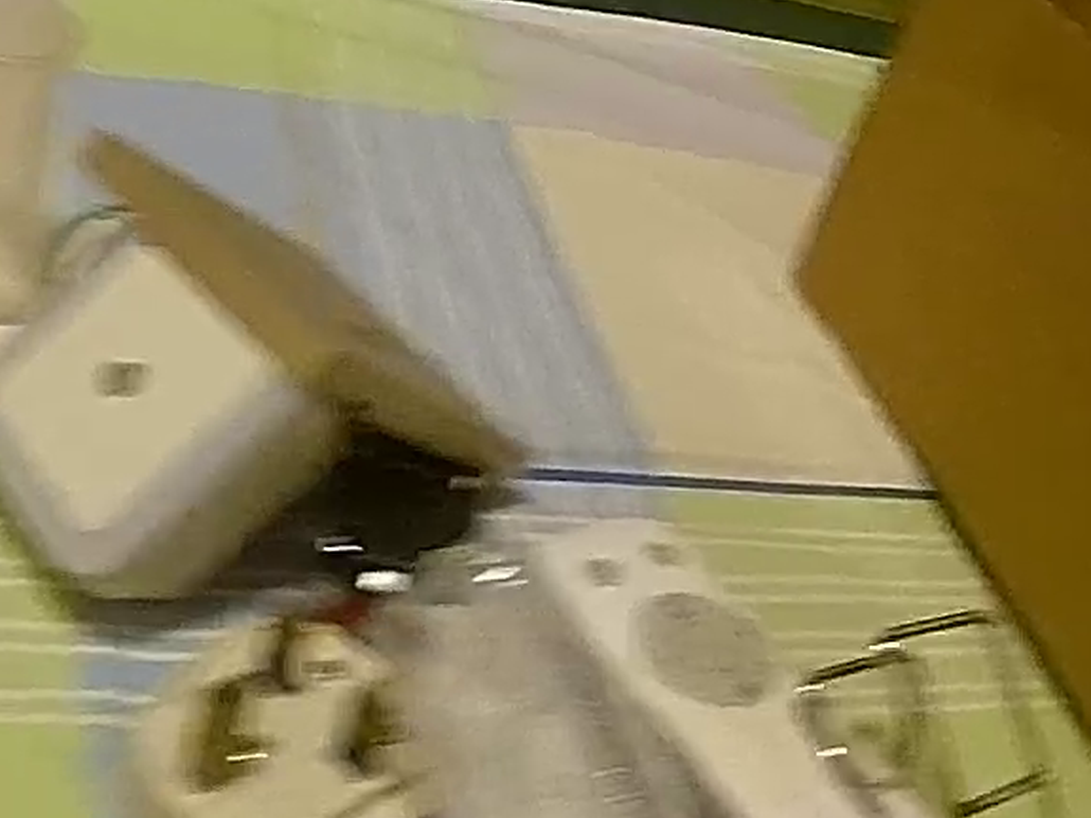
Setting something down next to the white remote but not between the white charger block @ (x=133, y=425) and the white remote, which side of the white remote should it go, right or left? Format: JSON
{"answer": "right"}
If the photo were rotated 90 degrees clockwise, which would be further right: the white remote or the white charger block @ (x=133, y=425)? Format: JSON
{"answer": "the white charger block"}
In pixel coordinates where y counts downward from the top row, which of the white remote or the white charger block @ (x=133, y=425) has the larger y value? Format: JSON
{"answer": "the white remote"}
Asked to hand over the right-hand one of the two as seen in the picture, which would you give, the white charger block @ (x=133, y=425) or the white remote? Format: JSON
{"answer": "the white remote"}
